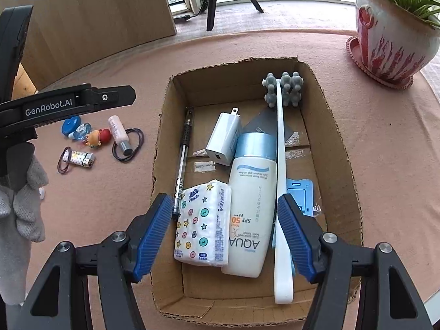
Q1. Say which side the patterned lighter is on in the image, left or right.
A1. left

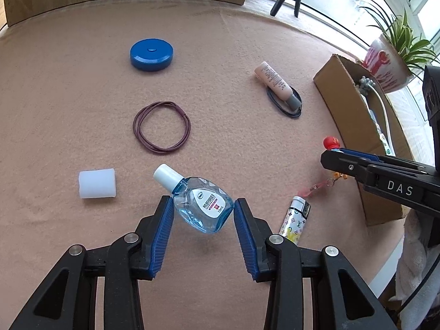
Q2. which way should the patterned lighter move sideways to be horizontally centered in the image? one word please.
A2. left

